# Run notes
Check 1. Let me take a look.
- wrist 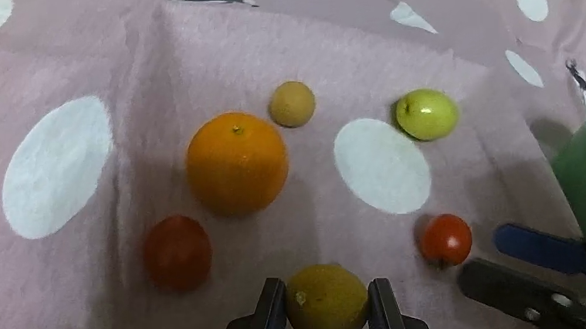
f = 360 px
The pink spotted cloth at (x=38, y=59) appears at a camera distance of 6 inches.
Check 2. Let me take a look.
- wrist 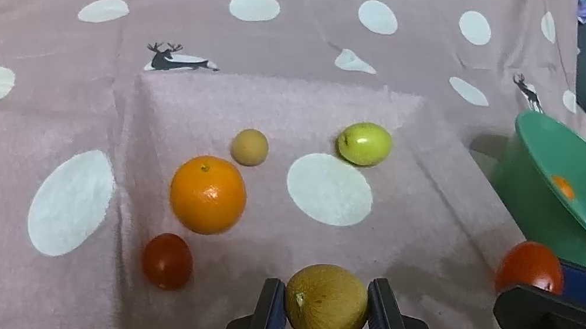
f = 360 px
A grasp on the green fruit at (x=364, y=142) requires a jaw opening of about 2 inches.
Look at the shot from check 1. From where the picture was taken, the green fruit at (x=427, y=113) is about 9 inches away.
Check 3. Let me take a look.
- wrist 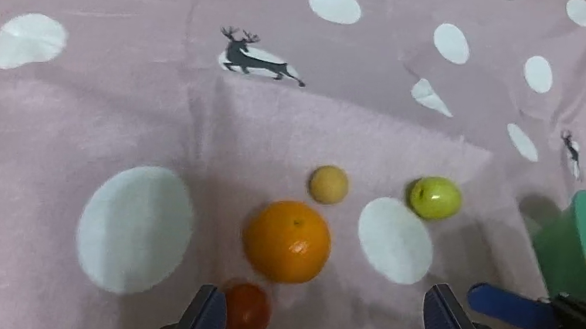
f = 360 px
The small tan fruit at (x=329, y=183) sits 10 inches from the camera.
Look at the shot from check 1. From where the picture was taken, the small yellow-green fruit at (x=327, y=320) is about 4 inches away.
